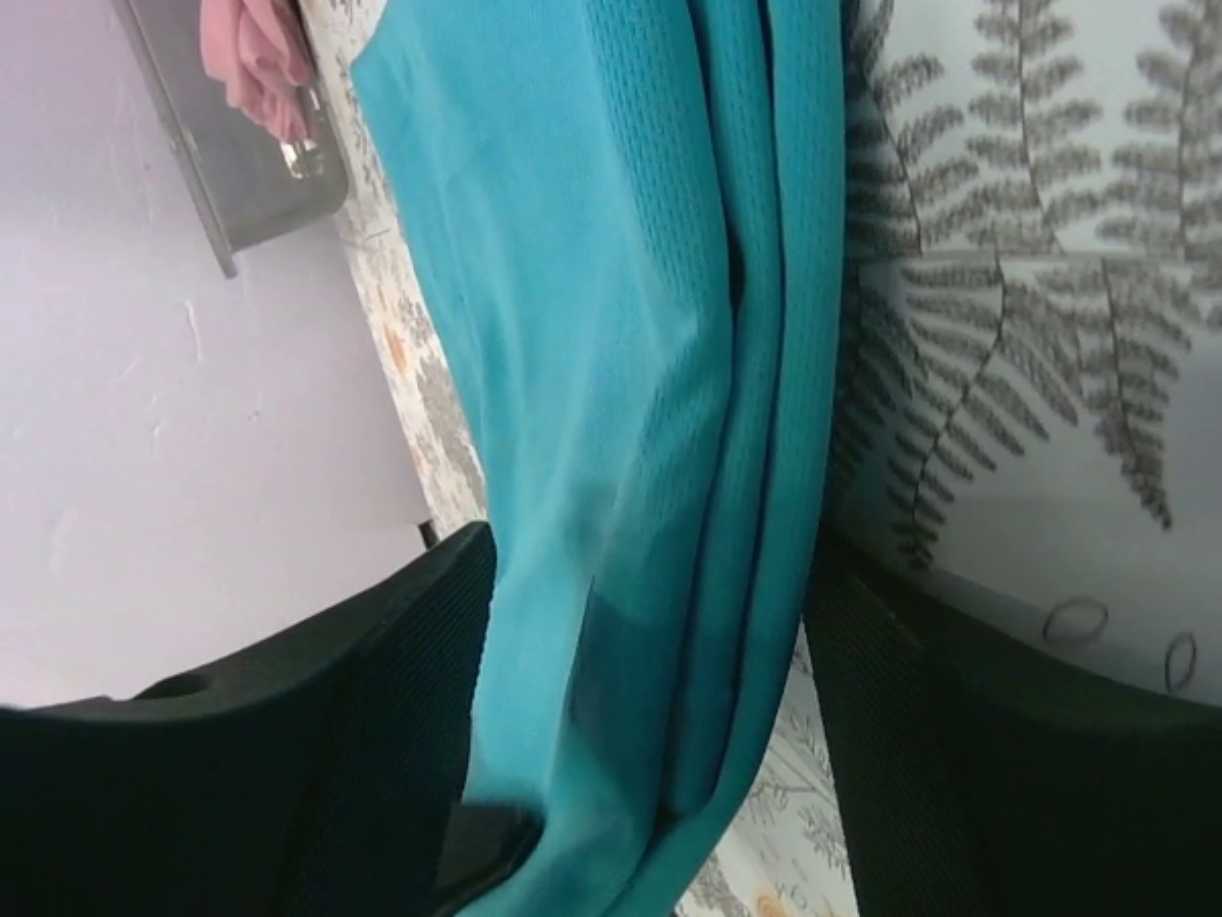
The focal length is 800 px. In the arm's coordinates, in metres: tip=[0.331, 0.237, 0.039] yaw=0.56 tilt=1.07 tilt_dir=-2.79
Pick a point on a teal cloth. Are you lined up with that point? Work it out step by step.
Teal cloth: pixel (544, 202)
Going straight down, the gripper lands at: (770, 489)
Gap right in the picture ≈ -0.062 m
Gap up in the picture ≈ 0.041 m
Picture right, in the arm's axes = (cos(yaw), sin(yaw)) = (cos(0.56), sin(0.56)) = (0.847, 0.531)
Picture up, in the arm's axes = (-sin(yaw), cos(yaw)) = (-0.531, 0.847)
Move = gap right * picture right + gap up * picture up = -0.062 * (0.847, 0.531) + 0.041 * (-0.531, 0.847) = (-0.074, 0.002) m
Target = tip + move = (0.331, 0.237) + (-0.074, 0.002) = (0.257, 0.239) m
Length of the move = sqrt((-0.074)^2 + 0.002^2) = 0.074 m
Lined up (within 0.02 m)? 0.074 >= 0.02, so no
